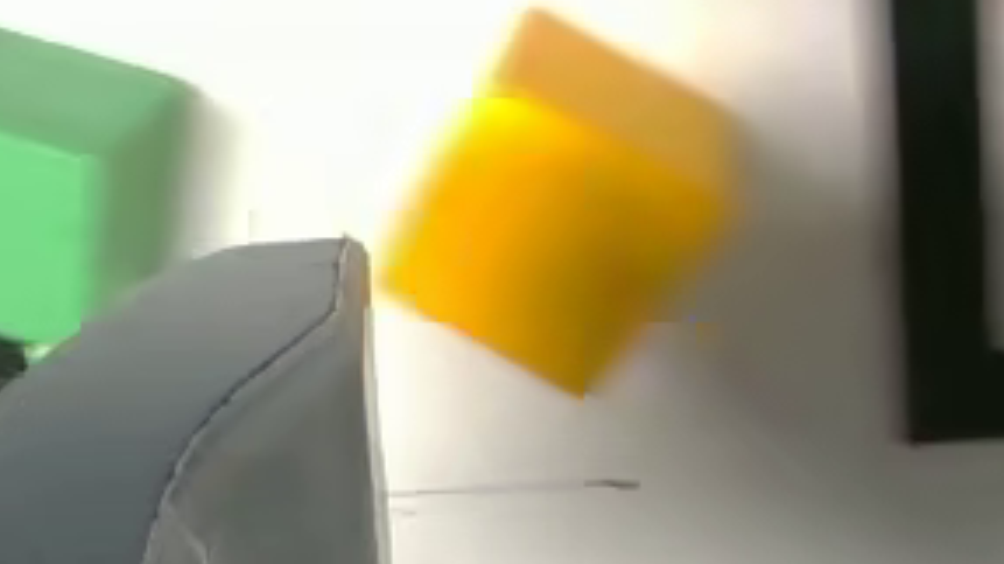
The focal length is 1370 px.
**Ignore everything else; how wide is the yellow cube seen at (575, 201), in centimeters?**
Approximately 4.1 centimeters.

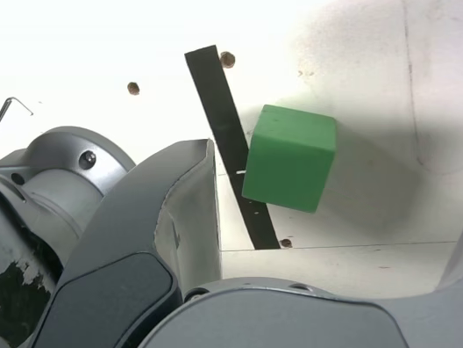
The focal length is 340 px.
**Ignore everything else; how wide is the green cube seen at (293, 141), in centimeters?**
Approximately 3.9 centimeters.

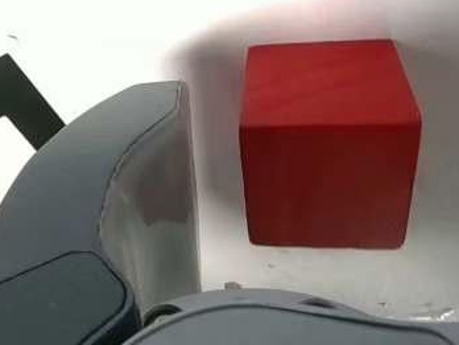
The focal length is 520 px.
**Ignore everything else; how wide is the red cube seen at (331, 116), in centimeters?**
Approximately 3.9 centimeters.

